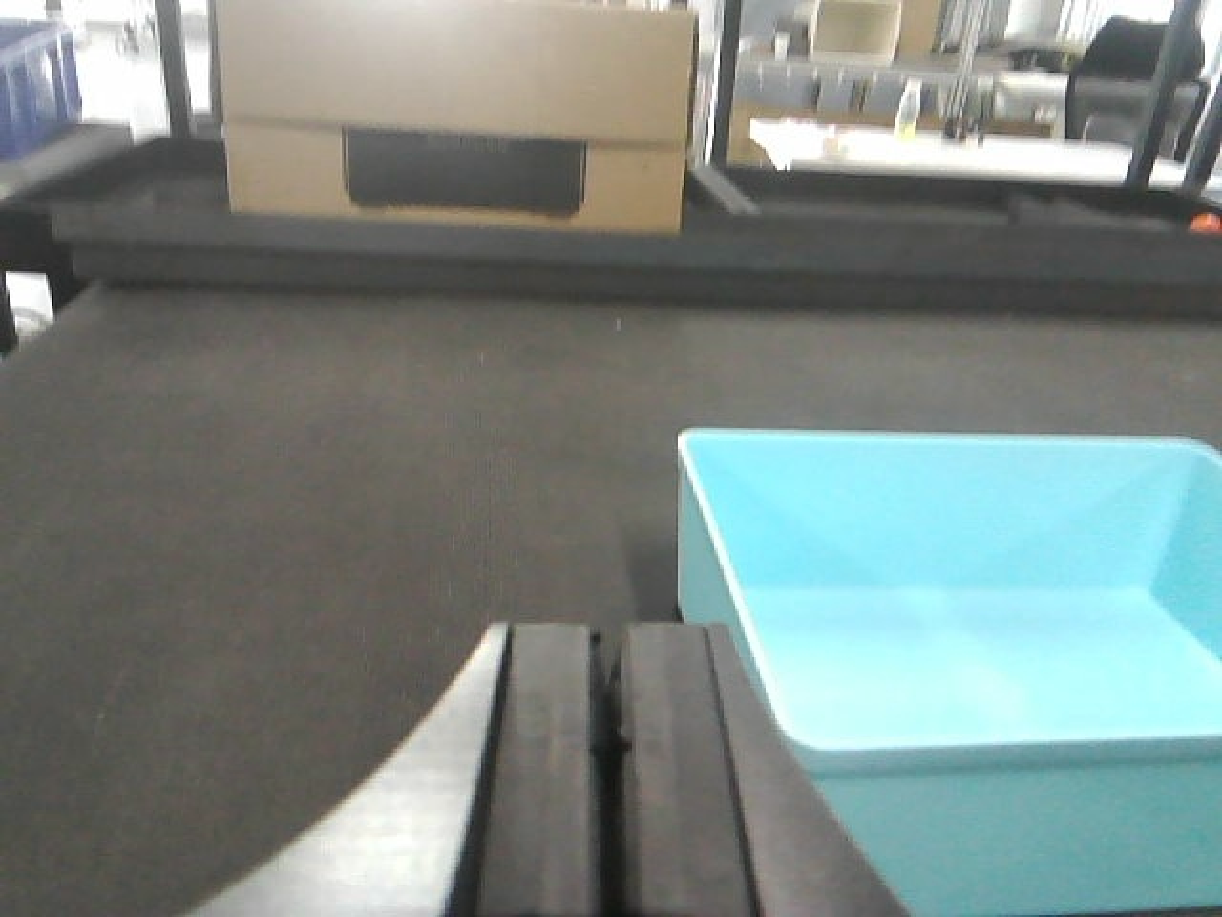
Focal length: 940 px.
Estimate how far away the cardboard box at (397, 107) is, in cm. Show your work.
Physical size ≈ 44.5 cm
Endpoints: (224, 100), (688, 119)
Apparent size = √((688 - 224)² + (119 - 100)²) = 464 px
Depth = focal length × physical size / apparent size = 940 × 44.5 / 464 = 90.2 cm
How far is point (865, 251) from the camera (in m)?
1.024
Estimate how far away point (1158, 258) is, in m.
1.093
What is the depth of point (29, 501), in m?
0.568
